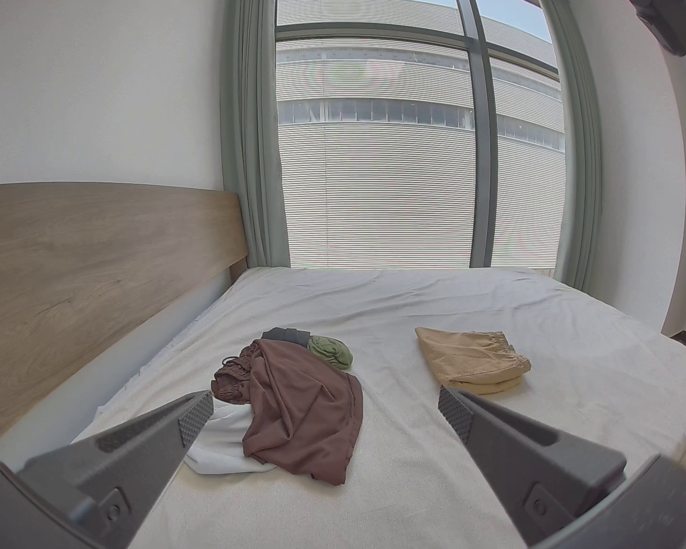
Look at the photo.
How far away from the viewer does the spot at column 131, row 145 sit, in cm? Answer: approximately 52.0 cm
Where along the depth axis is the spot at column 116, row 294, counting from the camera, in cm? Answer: approximately 44.7 cm
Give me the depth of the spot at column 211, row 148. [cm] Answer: approximately 109.9 cm
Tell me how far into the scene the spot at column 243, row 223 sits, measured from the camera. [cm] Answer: approximately 136.8 cm
